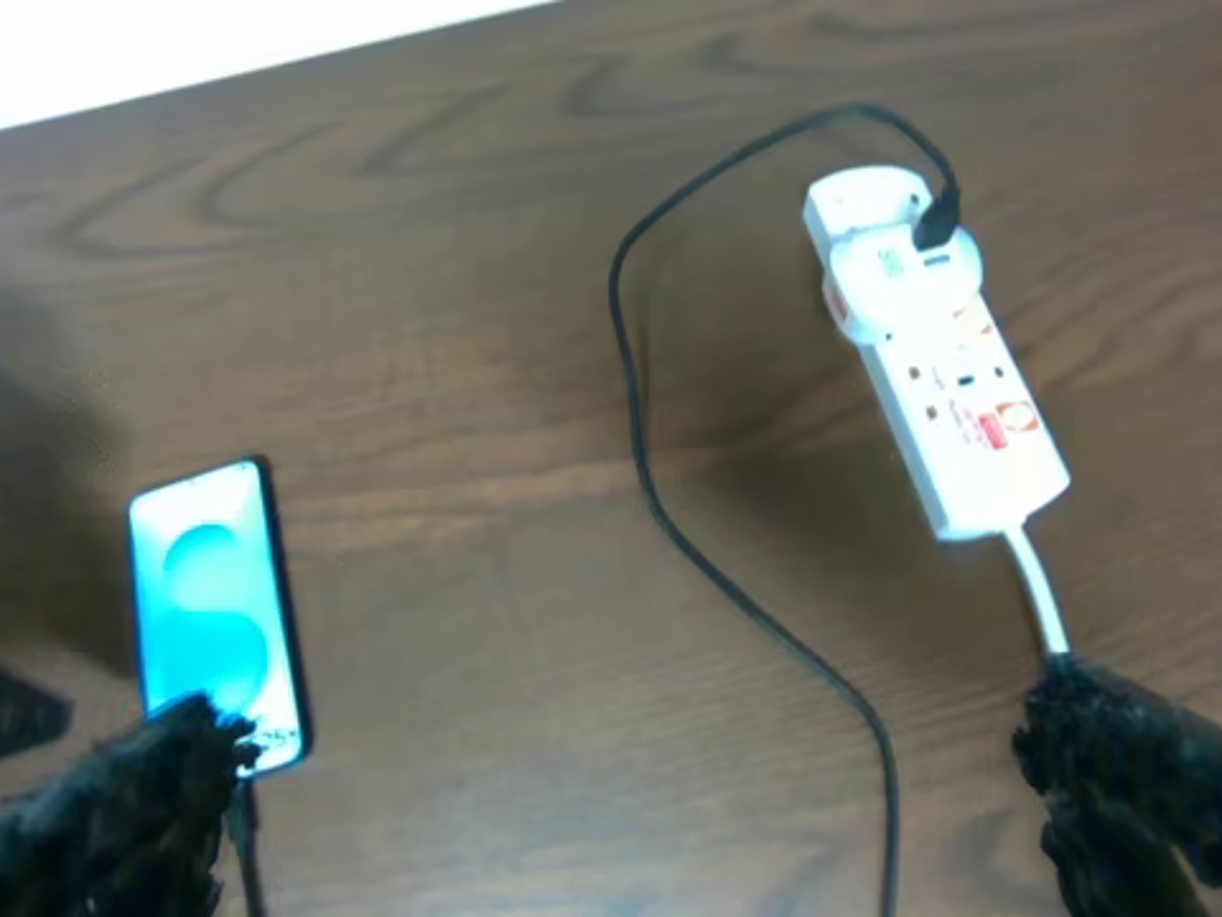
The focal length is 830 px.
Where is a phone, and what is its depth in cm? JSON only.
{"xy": [204, 533], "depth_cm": 42.7}
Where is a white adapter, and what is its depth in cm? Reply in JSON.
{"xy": [905, 301], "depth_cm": 39.5}
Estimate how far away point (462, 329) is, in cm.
47.0
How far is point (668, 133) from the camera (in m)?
0.51
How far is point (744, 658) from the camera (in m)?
0.39
